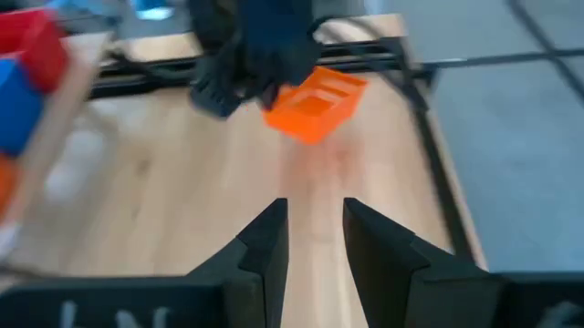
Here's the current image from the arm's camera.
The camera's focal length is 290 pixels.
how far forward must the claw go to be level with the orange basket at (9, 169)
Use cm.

22.2 cm.

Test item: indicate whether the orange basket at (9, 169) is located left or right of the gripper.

Left.

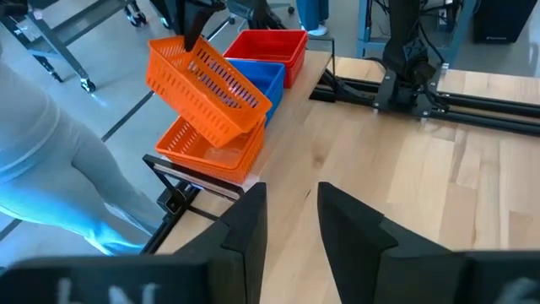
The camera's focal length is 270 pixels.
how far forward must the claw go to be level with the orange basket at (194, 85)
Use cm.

22.9 cm.

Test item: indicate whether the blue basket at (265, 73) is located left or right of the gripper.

Left.

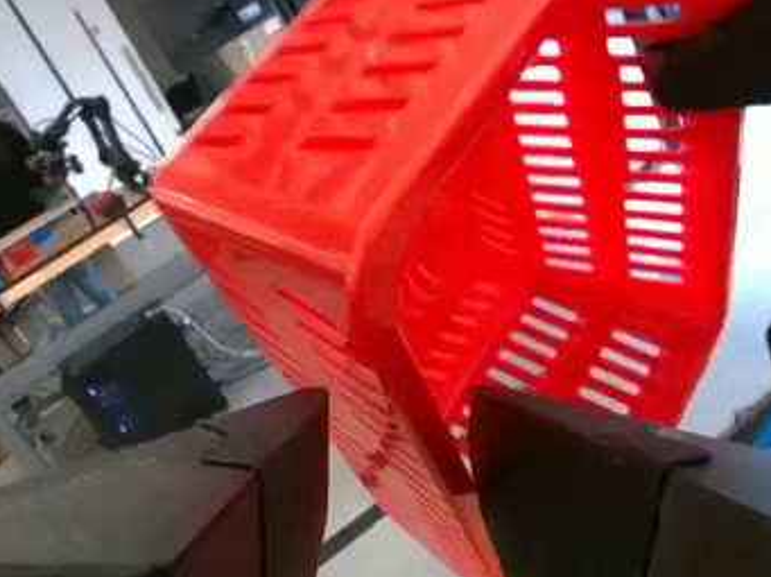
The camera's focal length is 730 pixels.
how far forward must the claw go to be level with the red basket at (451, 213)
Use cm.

12.6 cm.

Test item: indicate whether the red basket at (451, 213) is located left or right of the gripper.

Right.

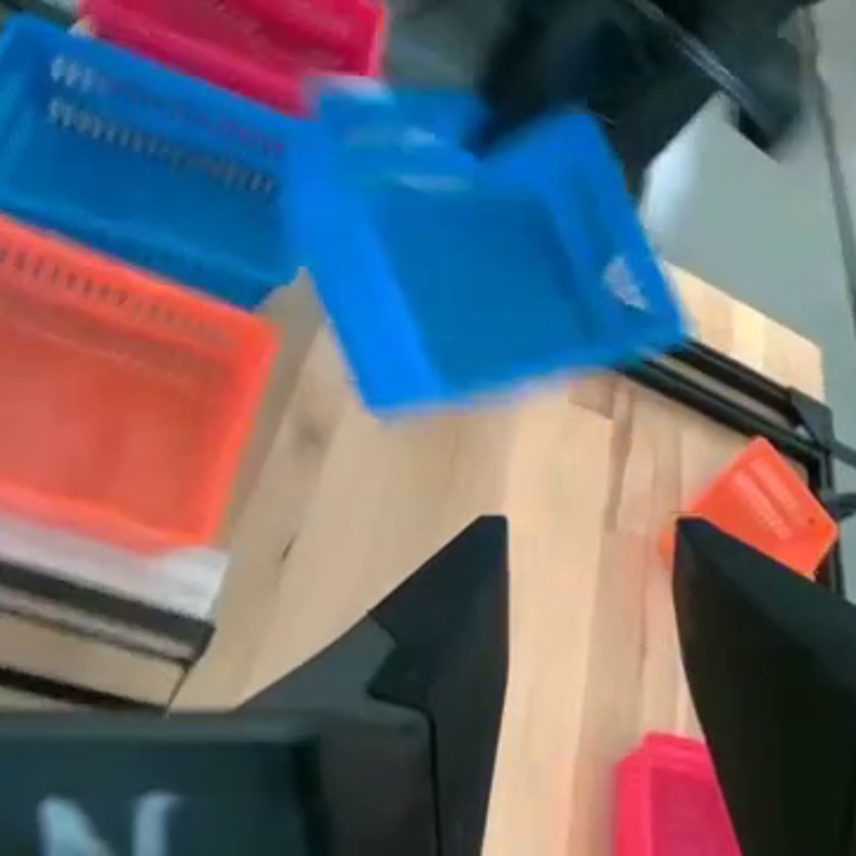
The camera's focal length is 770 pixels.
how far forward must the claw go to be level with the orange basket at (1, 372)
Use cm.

22.1 cm.

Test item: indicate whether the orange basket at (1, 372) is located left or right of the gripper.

Left.

